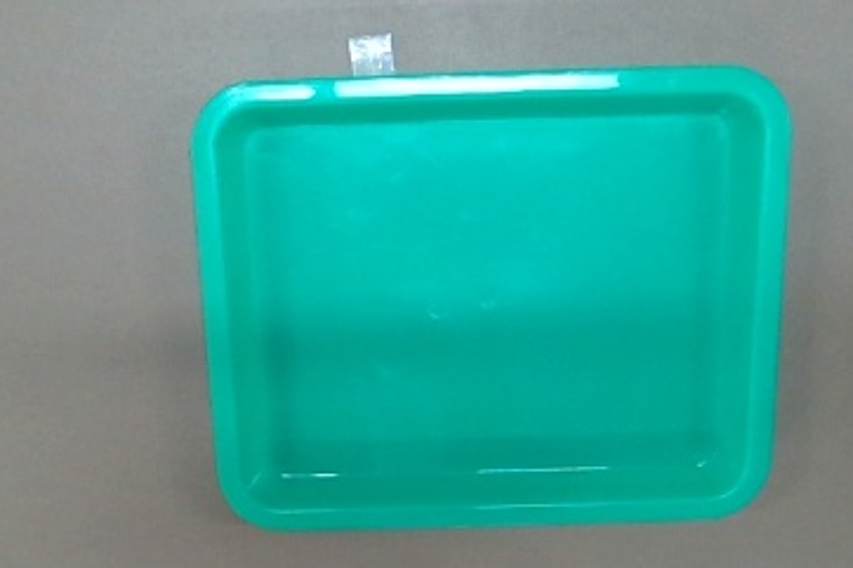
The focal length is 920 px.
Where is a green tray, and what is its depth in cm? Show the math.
Position in the image: (493, 288)
Edges: (205, 306), (780, 291)
Apparent size = √((780 - 205)² + (306 - 291)²) = 575 px
Actual size ≈ 32.6 cm
Depth = focal length × actual size / apparent size = 920 × 32.6 / 575 = 52.2 cm
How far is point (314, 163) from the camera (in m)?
0.532
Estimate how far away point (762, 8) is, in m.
0.510
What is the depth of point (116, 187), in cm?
53.8
